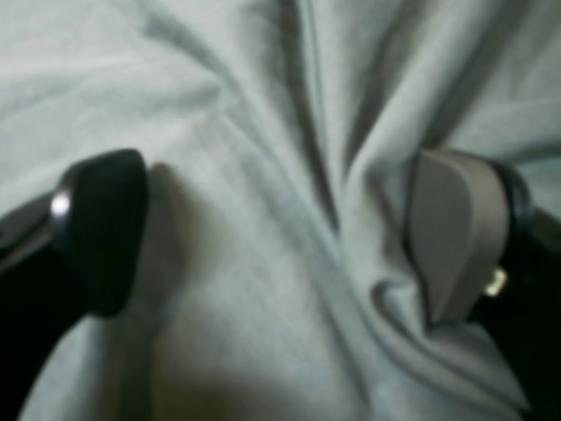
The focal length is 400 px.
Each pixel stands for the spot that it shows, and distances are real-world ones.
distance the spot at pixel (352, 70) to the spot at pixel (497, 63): 45 millimeters
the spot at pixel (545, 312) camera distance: 69 millimeters
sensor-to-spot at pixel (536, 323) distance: 71 millimeters
